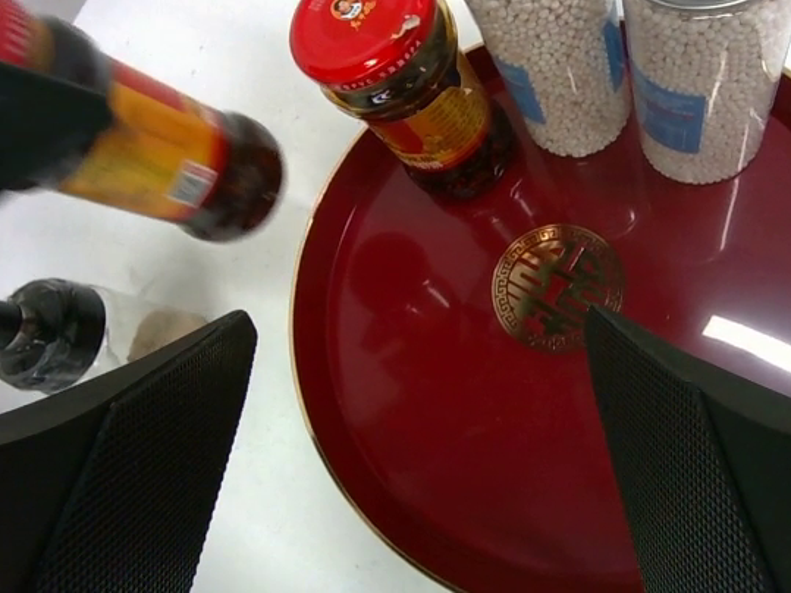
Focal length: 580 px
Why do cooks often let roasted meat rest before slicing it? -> So it keeps its juices
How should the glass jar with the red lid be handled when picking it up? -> Grip its sides firmly but gently
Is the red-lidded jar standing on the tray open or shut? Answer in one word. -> Shut
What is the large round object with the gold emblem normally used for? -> Carrying or serving items
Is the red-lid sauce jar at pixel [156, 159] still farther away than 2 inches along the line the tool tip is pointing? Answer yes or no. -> Yes.
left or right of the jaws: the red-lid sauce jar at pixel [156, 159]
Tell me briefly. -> Left, as far as I can tell.
